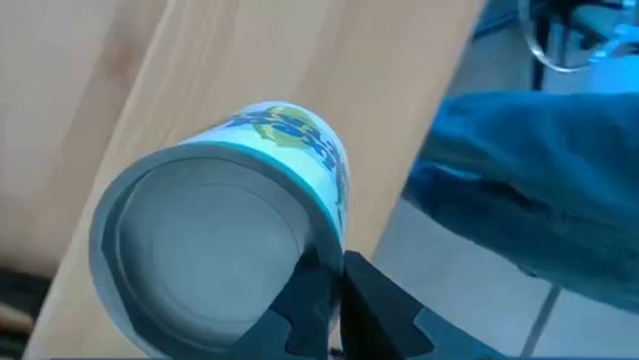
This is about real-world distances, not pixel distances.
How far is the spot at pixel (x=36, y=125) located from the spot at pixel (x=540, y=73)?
163.0cm.
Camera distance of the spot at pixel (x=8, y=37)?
32.2cm.
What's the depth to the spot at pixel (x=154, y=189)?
10.7cm.
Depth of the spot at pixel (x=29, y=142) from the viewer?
34.2cm.
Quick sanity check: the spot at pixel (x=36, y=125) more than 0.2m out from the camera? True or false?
True.
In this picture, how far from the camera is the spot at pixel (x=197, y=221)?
11.0cm.
